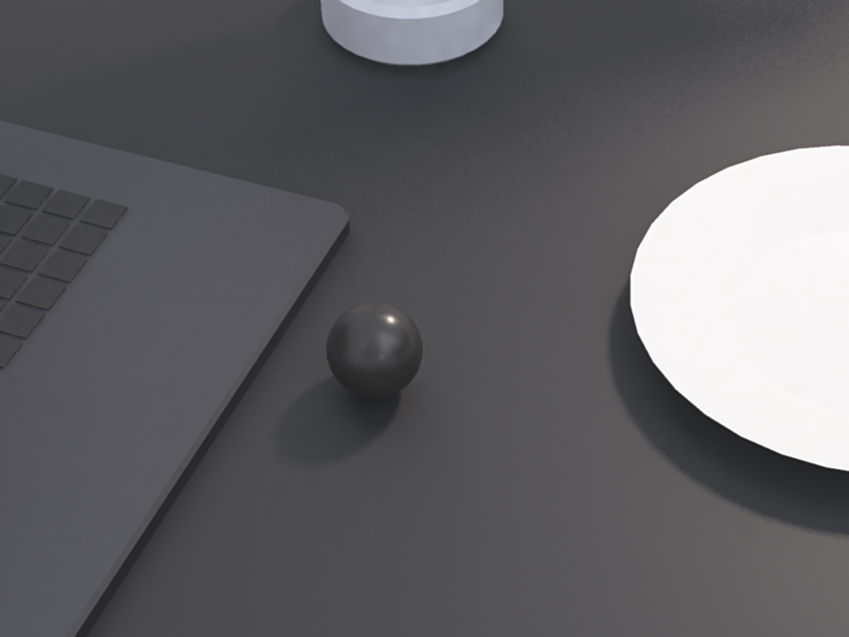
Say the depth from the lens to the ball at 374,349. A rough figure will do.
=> About 898 millimeters
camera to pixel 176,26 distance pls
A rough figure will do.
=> About 1123 millimeters
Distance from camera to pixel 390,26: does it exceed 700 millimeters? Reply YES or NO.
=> YES
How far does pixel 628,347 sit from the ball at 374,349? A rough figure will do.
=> About 117 millimeters
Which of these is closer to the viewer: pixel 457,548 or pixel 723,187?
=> Pixel 457,548
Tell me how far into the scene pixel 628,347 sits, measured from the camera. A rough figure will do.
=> About 945 millimeters
